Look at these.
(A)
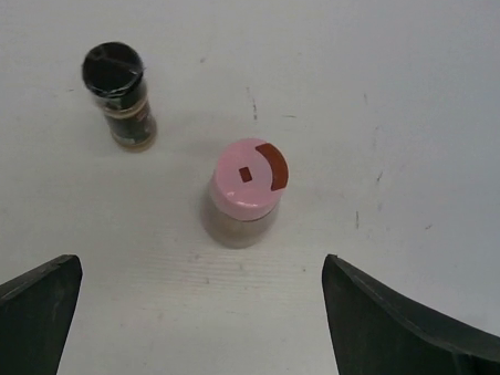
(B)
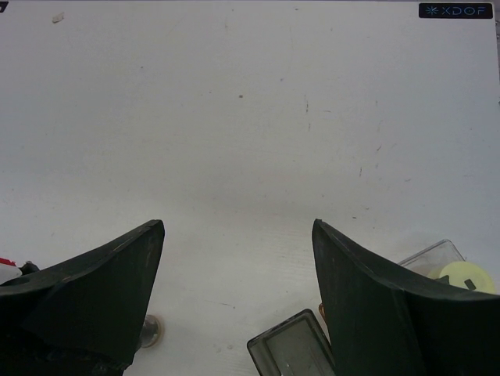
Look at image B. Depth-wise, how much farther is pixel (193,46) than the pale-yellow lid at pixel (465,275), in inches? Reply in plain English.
Pixel (193,46) sits deeper in the scene than the pale-yellow lid at pixel (465,275), by 11.5 in.
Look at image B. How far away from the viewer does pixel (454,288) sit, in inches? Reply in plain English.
From the lens, pixel (454,288) is about 3.0 in away.
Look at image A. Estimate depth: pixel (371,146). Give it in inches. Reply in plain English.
Seen from the camera, pixel (371,146) lies at a depth of 16.0 in.
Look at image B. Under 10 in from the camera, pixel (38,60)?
No
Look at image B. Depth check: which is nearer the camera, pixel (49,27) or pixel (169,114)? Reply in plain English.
Depth-wise, of pixel (49,27) and pixel (169,114), the nearer is pixel (169,114).
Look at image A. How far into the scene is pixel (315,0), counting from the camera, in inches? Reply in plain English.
From where the picture was taken, pixel (315,0) is about 17.5 in away.
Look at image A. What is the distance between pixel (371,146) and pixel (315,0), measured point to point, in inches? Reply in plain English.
Pixel (371,146) and pixel (315,0) sit about 6.3 in from each other.
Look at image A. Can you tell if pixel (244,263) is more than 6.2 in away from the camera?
Yes
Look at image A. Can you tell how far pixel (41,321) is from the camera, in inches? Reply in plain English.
By my estimate, pixel (41,321) is 4.5 in from the camera.
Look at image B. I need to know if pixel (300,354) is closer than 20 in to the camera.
Yes
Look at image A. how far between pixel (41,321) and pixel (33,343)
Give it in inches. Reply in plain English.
Between pixel (41,321) and pixel (33,343), the distance is 0.3 in.
